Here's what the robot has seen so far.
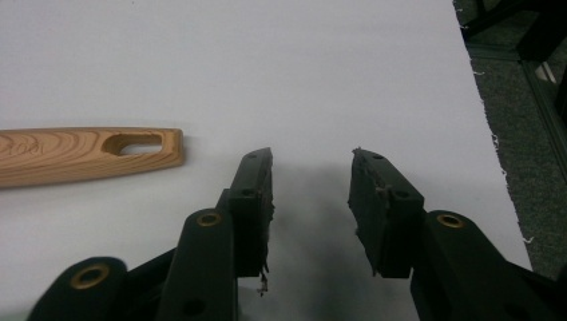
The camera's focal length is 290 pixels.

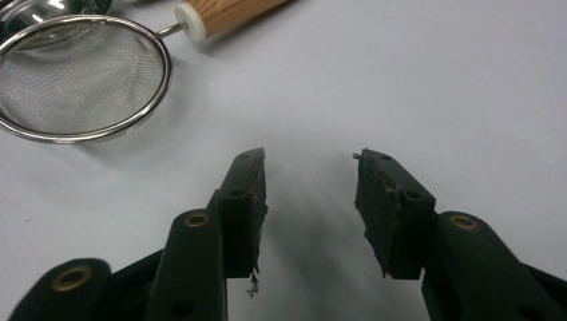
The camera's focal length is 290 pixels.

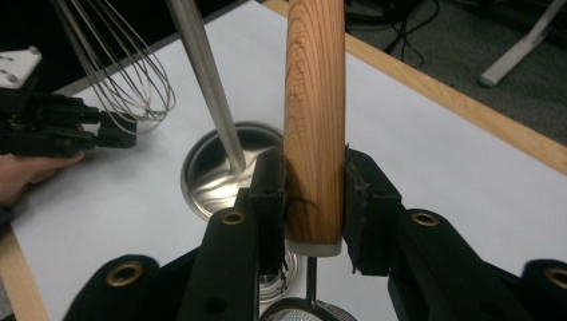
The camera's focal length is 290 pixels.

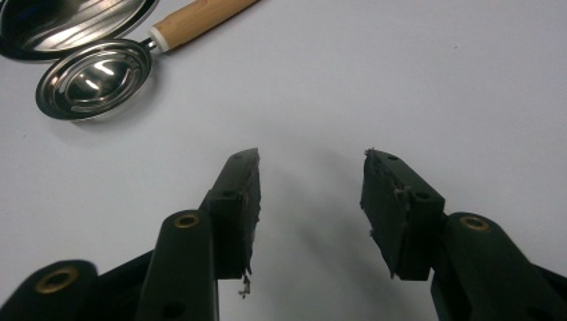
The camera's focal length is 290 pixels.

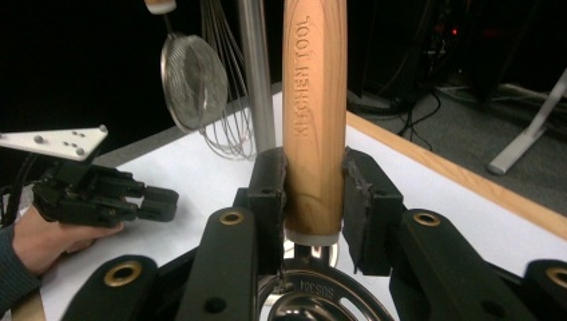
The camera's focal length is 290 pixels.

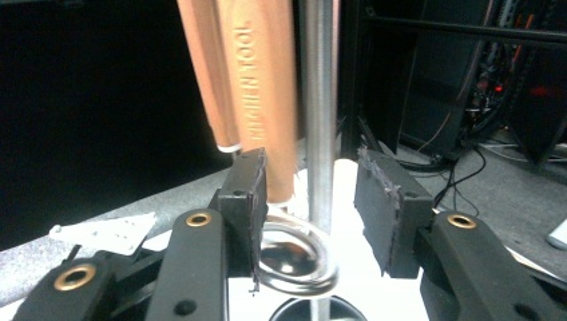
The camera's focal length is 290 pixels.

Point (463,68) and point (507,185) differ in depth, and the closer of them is point (463,68).
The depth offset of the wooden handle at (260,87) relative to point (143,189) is -1199 mm.
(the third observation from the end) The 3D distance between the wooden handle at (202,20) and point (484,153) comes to 196 mm.
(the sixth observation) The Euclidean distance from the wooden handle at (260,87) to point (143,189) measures 1363 mm.
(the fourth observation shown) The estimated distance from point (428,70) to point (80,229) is 222 mm.
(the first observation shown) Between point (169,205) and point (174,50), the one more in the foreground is point (169,205).
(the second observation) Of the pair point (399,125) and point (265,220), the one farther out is point (399,125).
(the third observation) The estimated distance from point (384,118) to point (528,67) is 1338 mm.
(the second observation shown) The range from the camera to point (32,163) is 131 mm.
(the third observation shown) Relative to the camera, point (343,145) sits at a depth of 100 mm.
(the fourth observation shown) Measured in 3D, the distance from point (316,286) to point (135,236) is 94 mm.
